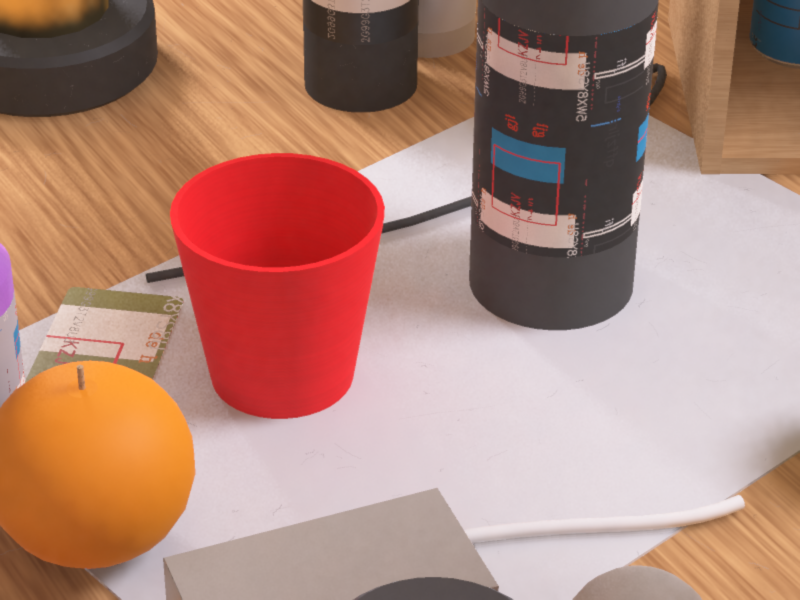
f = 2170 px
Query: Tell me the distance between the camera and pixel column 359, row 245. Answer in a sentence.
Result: The range from the camera to pixel column 359, row 245 is 34.5 inches.
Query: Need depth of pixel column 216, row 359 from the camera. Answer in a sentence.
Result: Looking through the camera, pixel column 216, row 359 is about 36.0 inches away.
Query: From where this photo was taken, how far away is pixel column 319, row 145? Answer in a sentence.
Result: The camera's distance to pixel column 319, row 145 comes out to 43.4 inches.
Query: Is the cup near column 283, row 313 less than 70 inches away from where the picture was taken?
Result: Yes
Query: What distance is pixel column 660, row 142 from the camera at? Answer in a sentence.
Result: By my estimate, pixel column 660, row 142 is 43.5 inches from the camera.
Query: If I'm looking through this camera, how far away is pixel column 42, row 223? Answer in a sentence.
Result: The range from the camera to pixel column 42, row 223 is 41.1 inches.
